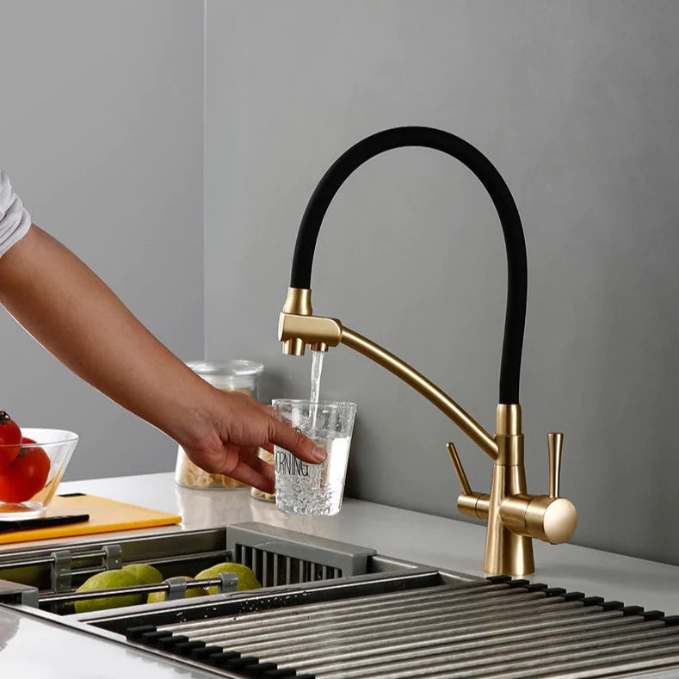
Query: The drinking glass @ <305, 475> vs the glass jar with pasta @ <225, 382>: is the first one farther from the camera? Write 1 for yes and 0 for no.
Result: 0
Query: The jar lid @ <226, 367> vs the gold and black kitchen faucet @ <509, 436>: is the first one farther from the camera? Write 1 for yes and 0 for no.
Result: 1
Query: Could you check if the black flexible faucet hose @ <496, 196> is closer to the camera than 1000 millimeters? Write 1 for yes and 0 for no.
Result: 0
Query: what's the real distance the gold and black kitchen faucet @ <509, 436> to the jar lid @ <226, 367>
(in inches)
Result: 27.4 inches.
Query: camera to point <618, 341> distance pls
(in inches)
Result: 86.8 inches.
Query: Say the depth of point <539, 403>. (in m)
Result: 2.297 meters.
